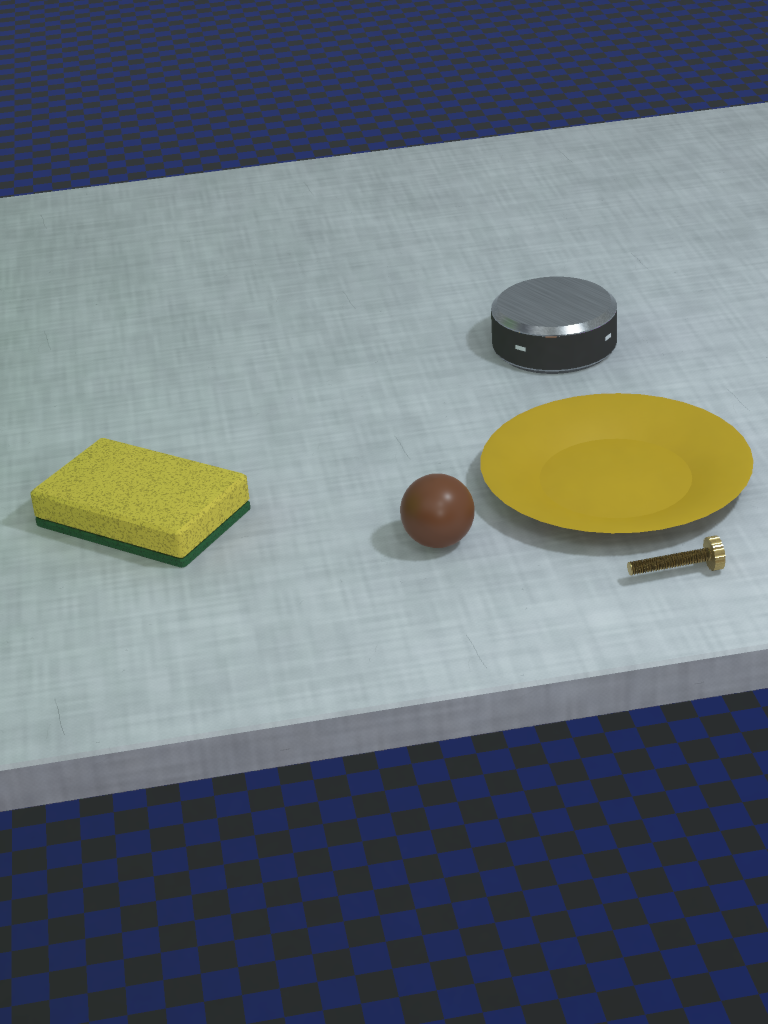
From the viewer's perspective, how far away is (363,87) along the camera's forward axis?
355.3 centimetres

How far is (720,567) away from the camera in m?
1.001

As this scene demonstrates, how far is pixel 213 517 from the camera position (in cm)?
105.8

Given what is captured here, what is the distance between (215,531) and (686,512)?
273 mm

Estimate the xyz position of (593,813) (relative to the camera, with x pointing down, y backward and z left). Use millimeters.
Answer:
(293, -1760, -203)

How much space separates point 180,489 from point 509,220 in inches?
18.67

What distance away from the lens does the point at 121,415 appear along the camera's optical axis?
1203mm

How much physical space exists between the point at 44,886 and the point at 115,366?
66.3 cm

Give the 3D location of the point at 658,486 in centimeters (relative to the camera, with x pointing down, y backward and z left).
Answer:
(-1.5, -107.8, -16.3)

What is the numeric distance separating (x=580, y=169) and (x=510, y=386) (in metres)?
0.376

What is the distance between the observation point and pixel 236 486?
1.072 meters

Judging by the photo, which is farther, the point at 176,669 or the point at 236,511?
the point at 236,511

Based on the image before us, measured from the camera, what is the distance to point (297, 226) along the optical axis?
1447mm

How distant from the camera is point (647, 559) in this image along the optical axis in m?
0.999

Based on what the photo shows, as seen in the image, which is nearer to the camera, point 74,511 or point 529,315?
point 74,511

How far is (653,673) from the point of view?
37.19 inches

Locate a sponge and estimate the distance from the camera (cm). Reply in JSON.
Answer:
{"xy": [141, 501], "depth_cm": 106.1}

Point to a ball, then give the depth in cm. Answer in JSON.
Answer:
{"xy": [437, 510], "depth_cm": 101.8}

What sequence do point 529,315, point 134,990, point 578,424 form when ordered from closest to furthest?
point 578,424, point 529,315, point 134,990
